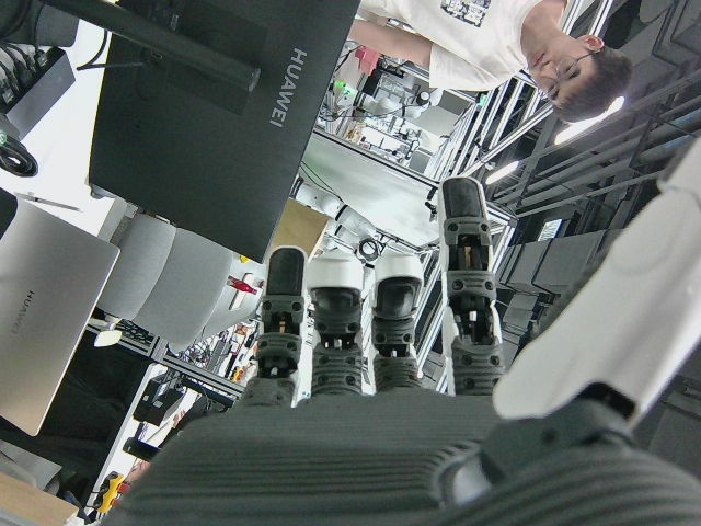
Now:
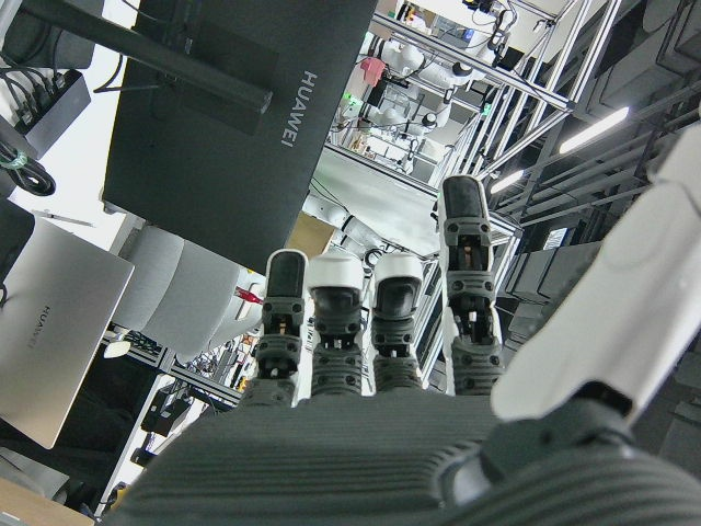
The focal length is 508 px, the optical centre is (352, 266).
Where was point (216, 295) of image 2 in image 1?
[208, 284]
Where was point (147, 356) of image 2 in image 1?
[138, 345]
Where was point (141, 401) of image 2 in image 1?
[133, 390]
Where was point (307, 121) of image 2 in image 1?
[296, 100]
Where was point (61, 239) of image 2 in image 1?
[44, 222]
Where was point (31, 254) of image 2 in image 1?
[14, 238]
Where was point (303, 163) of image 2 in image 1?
[293, 145]
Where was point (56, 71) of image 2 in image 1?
[38, 48]
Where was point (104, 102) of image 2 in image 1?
[88, 80]
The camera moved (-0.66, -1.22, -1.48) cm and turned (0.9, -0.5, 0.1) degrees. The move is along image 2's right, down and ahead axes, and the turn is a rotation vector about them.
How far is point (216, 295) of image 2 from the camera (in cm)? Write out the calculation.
Same point in image 1: (208, 284)
Lens distortion: small
With the camera's turn undone = (208, 284) rotated by (-0.9, 0.5, -0.1) degrees = (213, 292)
Shift in x = 213 − 216 = -3 px, too small to triangulate
Depth by eye ≈ 209.4 cm
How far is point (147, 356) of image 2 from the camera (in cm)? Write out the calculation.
Same point in image 1: (138, 345)
Lens distortion: small
With the camera's turn undone = (138, 345) rotated by (-0.9, 0.5, -0.1) degrees = (143, 353)
Shift in x = 143 − 147 = -4 px, too small to triangulate
Depth by eye ≈ 207.9 cm
